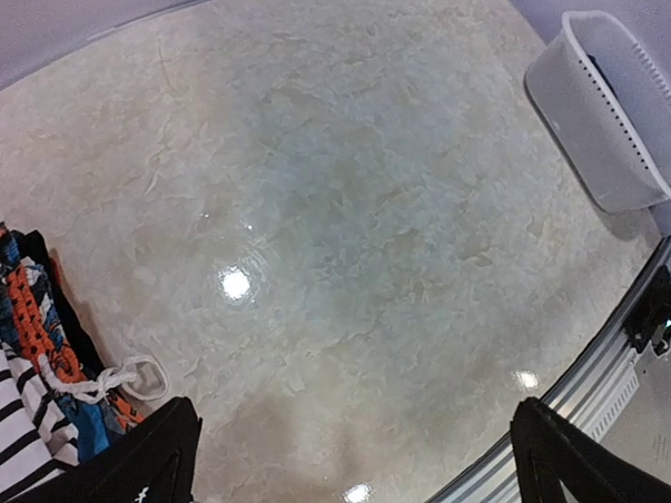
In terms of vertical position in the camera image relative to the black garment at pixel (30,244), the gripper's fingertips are further down.
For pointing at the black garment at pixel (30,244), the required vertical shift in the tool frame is down.
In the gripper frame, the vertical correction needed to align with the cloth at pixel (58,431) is 91 millimetres down.
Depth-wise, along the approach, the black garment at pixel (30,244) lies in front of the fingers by 171 millimetres.
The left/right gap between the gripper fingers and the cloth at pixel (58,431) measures 179 millimetres left.
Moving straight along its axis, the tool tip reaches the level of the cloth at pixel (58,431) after 30 millimetres.
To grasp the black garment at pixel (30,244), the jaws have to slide left.
